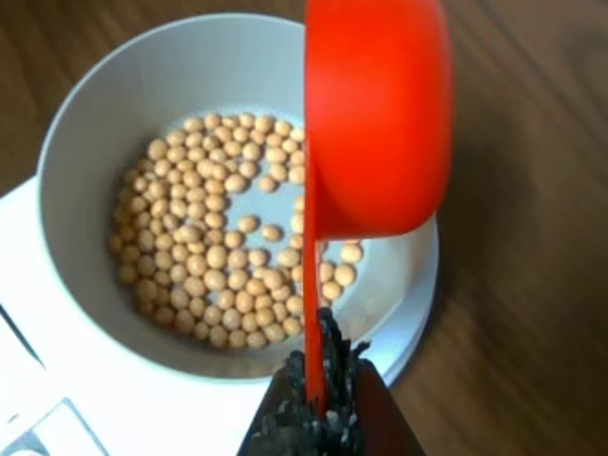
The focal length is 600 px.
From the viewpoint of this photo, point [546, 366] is 25.7 centimetres away.
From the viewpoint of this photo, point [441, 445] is 24.1 centimetres away.
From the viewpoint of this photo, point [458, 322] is 25.9 centimetres away.
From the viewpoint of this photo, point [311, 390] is 8.6 centimetres away.
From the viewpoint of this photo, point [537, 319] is 26.3 centimetres away.
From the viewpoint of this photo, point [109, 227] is 20.7 centimetres away.
